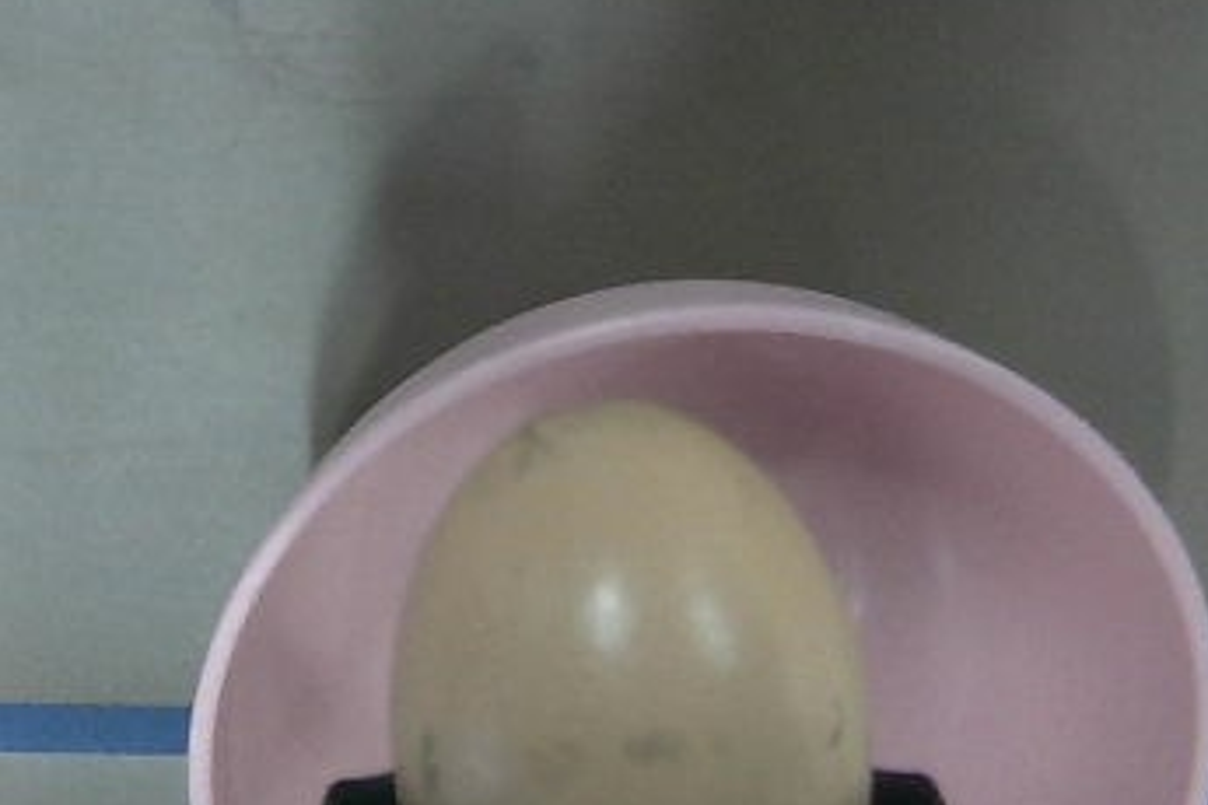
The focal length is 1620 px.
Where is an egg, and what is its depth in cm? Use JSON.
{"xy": [625, 698], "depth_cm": 13.9}
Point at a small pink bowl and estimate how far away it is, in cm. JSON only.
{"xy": [1017, 575], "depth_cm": 23.4}
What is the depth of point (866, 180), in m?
0.242
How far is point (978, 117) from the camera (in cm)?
23.8
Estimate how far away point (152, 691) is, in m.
0.269
